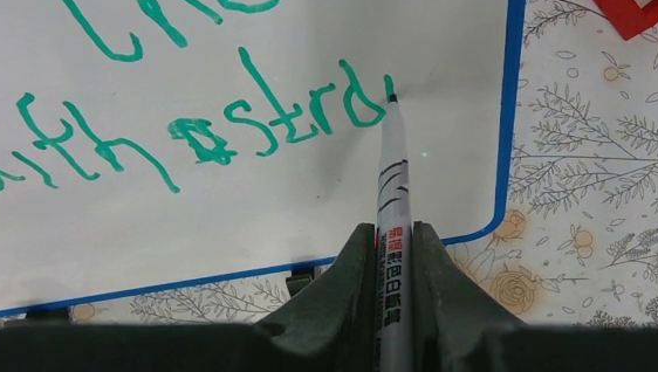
In camera coordinates, the spot at (644, 155) has a depth of 27.2 centimeters.
Between the spot at (392, 36) and the spot at (410, 255), the one that lies farther from the camera is the spot at (392, 36).
Looking through the camera, the spot at (546, 289) is about 28.3 centimeters away.
Depth-wise, the spot at (13, 135) exceeds the spot at (49, 350) by 16.6 centimeters.
